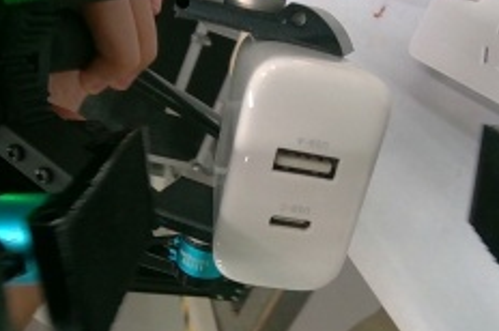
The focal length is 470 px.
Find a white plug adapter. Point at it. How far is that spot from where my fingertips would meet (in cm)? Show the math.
Where the fingertips would meet: pixel (303, 183), depth ≈ 11.2 cm
White plug adapter: pixel (306, 108), depth ≈ 8.4 cm
Forward = object depth − fingertip depth = 8.4 − 11.2 = -2.8 cm
Right of the fingertips ≈ -0.2 cm
Down from the fingertips ≈ -1.5 cm
Distance = √(forward² + right² + down²) = √((-2.8)² + (-0.2)² + (-1.5)²) = 3.2 cm
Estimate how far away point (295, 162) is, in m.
0.086
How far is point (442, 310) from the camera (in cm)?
23.5
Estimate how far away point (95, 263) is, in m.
0.072
